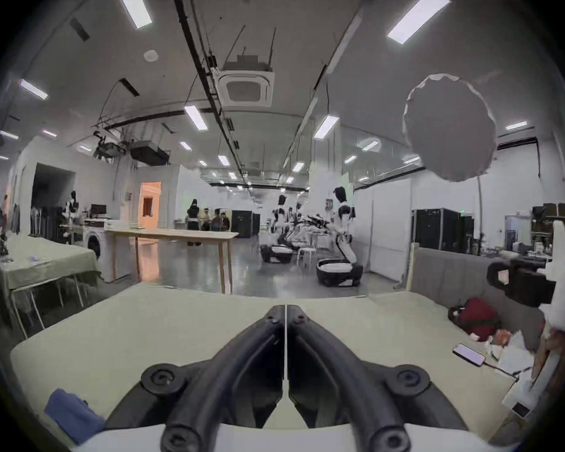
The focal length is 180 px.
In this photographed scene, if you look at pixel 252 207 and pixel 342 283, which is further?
pixel 252 207

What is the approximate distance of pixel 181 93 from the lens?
416.4cm

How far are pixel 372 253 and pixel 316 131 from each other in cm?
338.8

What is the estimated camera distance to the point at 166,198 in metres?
5.947

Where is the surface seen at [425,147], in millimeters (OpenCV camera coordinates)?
(1154, -646, 1023)

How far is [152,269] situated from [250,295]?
2.017 metres

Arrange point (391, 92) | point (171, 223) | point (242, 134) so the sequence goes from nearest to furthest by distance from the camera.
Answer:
point (391, 92)
point (171, 223)
point (242, 134)

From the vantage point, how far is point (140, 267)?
2.475m

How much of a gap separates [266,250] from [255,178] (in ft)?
19.659

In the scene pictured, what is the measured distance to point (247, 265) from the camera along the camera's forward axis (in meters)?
3.528

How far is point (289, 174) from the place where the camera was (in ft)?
27.954

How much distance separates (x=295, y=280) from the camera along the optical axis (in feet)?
9.052

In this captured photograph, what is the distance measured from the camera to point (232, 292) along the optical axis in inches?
82.90

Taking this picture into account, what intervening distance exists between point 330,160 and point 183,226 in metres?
6.271

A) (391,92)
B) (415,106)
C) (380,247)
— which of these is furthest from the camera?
(391,92)

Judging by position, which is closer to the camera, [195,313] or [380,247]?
[195,313]

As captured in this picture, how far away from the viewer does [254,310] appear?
83.8 centimetres

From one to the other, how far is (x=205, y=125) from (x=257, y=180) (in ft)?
16.613

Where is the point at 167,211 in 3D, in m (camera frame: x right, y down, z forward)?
(-4.513, -0.579, 5.961)

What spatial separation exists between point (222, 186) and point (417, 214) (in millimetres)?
8008

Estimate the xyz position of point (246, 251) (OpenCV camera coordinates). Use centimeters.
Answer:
(-107.4, 75.9, 510.7)

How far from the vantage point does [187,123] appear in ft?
19.790

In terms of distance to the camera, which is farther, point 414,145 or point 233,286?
point 233,286
